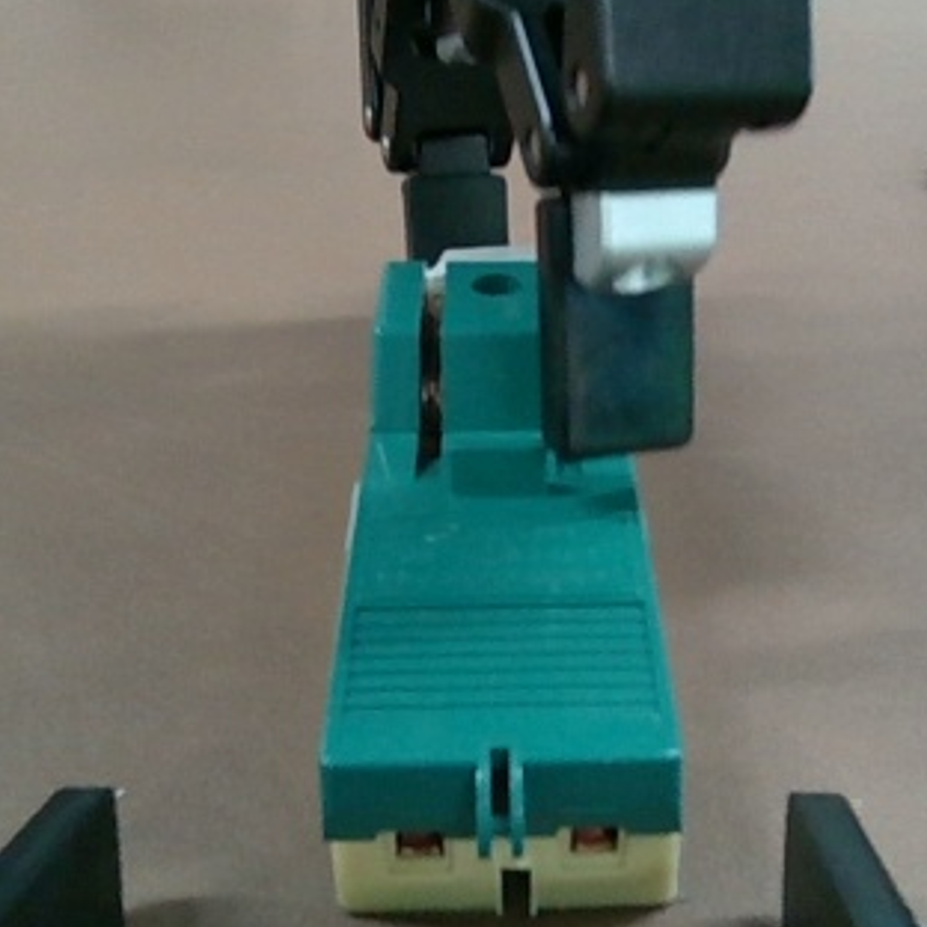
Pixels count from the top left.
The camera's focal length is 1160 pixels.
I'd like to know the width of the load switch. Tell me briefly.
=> Somewhere near 0.042 meters.
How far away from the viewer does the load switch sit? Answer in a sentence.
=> I'd estimate 0.143 meters.
